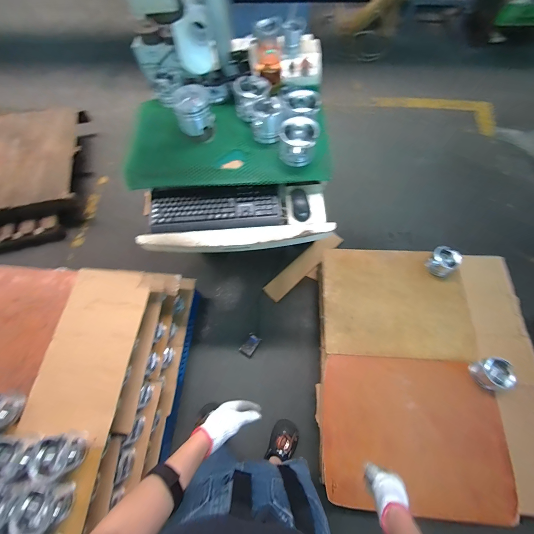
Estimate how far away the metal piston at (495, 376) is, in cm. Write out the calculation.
Endpoints: (469, 374), (515, 374)
Real span ≈ 18.5 cm
Span in the image = 515 - 469 = 46 px
Focal length ≈ 270 px
Distance = focal length × real span / span in the image = 270 × 18.5 / 46 = 108.6 cm
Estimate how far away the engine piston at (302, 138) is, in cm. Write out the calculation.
Endpoints: (299, 115), (299, 167)
Real span ≈ 16.5 cm
Span in the image = 167 - 115 = 52 px
Distance = focal length × real span / span in the image = 270 × 16.5 / 52 = 85.7 cm
